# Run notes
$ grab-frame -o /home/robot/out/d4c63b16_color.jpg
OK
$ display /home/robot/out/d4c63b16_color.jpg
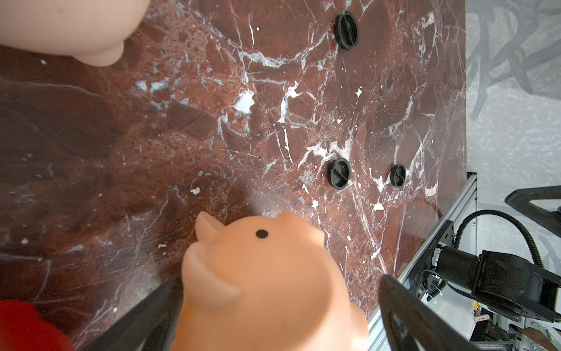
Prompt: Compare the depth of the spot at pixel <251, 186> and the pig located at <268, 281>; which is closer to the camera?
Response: pig located at <268, 281>

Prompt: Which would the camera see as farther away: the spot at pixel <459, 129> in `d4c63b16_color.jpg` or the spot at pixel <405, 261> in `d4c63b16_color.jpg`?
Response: spot at pixel <459, 129> in `d4c63b16_color.jpg`

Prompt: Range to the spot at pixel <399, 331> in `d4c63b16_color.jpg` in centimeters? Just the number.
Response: 8.1

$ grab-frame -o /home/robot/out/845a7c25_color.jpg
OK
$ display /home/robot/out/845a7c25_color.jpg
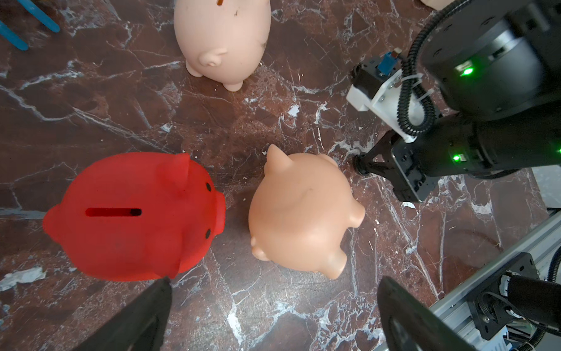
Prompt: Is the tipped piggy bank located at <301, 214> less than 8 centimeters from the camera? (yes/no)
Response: no

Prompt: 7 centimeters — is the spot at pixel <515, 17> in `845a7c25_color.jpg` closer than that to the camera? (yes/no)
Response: no

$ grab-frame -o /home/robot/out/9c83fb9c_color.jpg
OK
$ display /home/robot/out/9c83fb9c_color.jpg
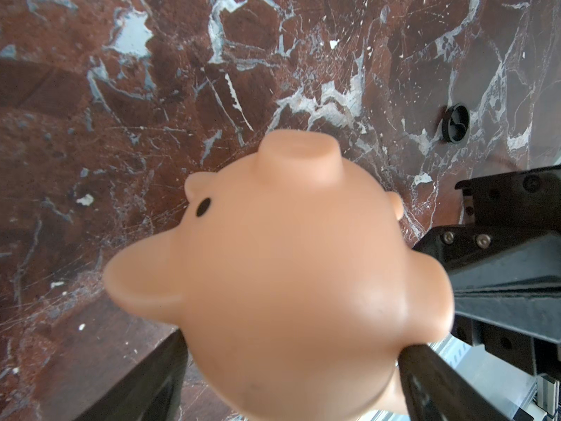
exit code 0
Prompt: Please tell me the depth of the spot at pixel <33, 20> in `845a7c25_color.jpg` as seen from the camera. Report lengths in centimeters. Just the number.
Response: 21.1

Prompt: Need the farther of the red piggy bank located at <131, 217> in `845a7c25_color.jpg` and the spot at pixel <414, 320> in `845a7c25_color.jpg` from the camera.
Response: red piggy bank located at <131, 217> in `845a7c25_color.jpg`

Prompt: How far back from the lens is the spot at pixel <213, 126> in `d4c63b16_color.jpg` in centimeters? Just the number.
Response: 15.3

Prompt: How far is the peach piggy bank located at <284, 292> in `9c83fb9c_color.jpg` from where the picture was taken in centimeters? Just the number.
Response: 6.7

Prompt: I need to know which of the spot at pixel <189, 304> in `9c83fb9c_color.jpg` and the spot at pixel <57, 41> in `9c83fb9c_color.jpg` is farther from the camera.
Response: spot at pixel <57, 41> in `9c83fb9c_color.jpg`

